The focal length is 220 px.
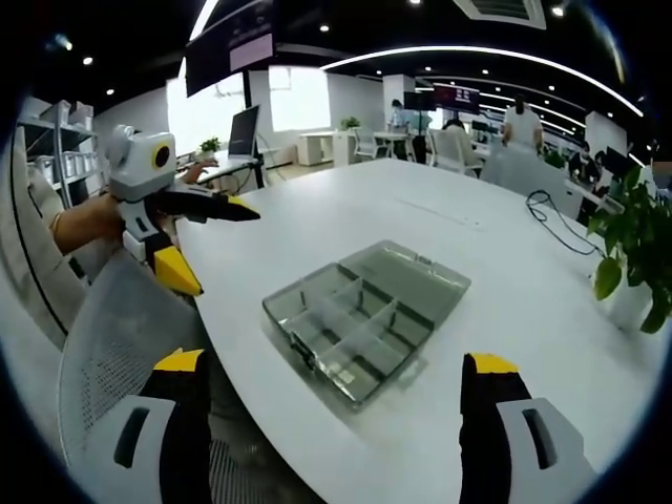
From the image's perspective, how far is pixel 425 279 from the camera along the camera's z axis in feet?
0.956

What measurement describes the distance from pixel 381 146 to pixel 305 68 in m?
3.235

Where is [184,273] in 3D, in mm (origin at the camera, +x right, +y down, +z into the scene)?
(-112, 12, 136)

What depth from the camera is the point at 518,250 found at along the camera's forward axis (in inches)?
14.86

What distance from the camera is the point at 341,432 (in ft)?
0.514

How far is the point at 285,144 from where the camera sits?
15.277 feet

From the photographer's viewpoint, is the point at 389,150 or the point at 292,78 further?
the point at 292,78

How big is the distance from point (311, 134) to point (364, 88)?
8.896 feet

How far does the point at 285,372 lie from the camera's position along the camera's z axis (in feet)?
0.701

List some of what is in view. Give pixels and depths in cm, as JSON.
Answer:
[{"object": "dividers", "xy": [357, 314], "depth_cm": 27.7}]

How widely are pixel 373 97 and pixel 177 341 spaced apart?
23.365 feet

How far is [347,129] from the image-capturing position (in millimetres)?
3928

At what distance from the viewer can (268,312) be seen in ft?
0.759

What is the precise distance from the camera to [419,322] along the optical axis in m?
0.218

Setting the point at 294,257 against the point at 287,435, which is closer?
the point at 287,435

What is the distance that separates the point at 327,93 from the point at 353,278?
6.062 m

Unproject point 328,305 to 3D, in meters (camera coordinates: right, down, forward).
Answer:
(-0.009, 0.052, 0.238)

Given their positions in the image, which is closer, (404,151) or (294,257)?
(294,257)
